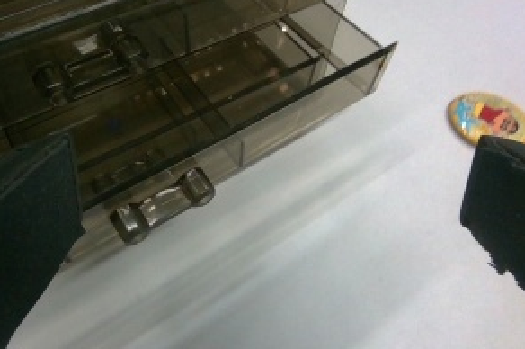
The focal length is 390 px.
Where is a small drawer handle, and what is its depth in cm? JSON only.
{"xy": [137, 218], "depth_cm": 12.2}
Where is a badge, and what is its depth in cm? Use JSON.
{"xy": [484, 114], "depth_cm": 22.0}
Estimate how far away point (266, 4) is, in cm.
15.2
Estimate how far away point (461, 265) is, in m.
0.175
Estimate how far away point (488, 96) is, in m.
0.229
